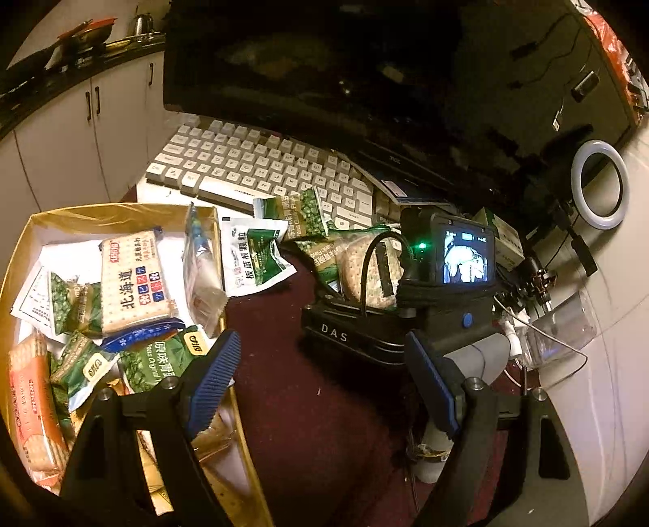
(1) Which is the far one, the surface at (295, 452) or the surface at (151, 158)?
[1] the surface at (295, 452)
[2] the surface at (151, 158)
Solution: 2
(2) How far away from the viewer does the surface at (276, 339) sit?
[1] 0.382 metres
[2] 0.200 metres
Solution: 2
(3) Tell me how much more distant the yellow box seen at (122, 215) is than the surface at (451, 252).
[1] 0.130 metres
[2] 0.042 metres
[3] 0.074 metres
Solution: 2
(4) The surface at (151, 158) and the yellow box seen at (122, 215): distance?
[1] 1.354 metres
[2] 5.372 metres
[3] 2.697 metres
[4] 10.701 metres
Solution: 1
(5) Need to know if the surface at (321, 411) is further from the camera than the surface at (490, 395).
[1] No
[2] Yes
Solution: 2
